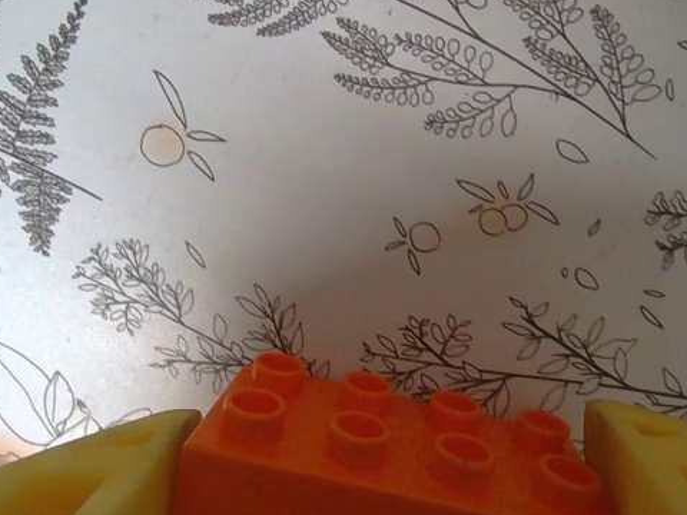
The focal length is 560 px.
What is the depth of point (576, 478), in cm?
8.0
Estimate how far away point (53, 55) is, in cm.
10.4
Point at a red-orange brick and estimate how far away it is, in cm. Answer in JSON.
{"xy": [304, 471], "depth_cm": 7.2}
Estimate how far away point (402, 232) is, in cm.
10.4
